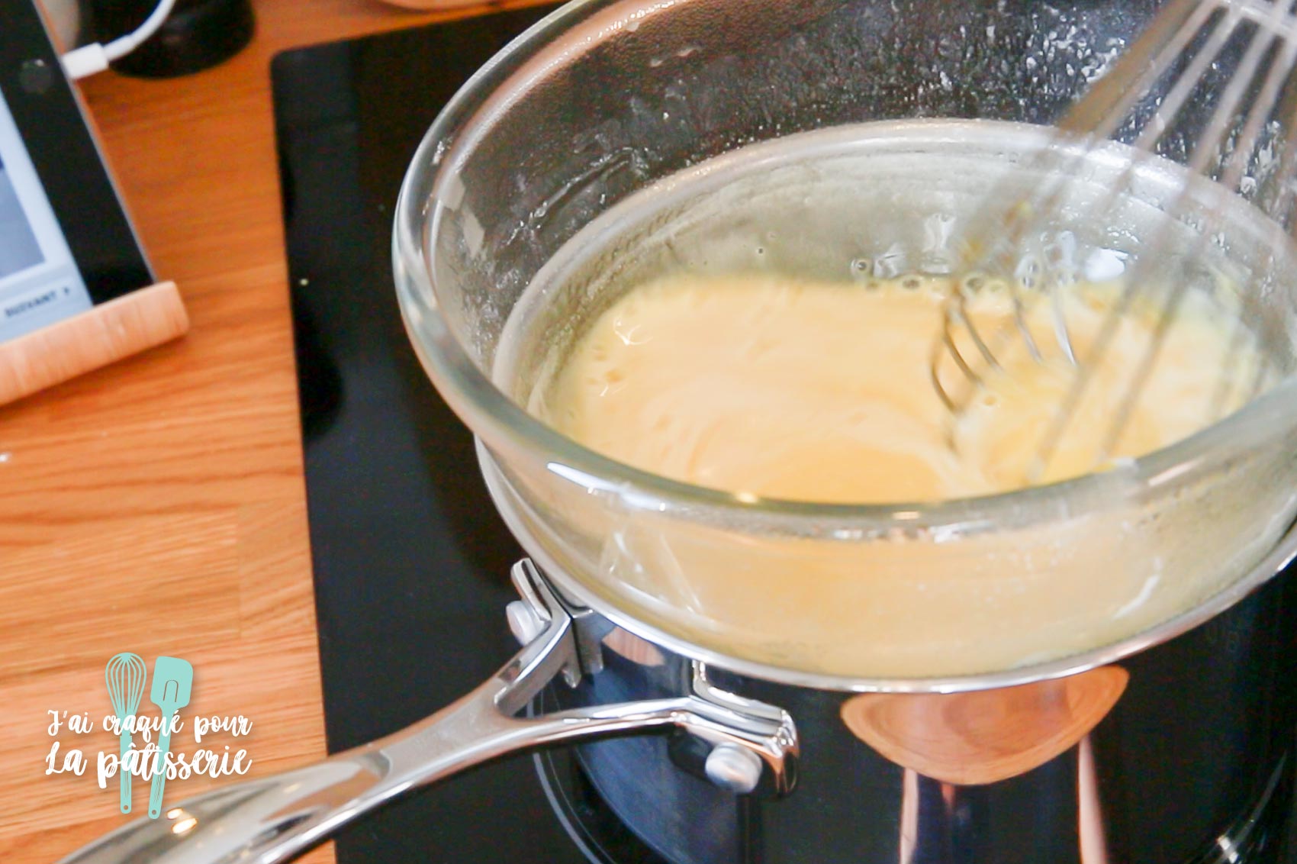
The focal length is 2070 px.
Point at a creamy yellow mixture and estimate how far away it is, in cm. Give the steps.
Pixel: (874, 389)
Edges: (537, 394), (1248, 384)
Size in pixels = √((1248 - 537)² + (394 - 384)²) = 711 px
True size ≈ 16.0 cm
Distance = focal length · true size / size in pixels = 2070 · 16.0 / 711 = 46.6 cm
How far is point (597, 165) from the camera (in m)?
0.501
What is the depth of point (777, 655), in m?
0.395
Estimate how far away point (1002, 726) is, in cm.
39.5
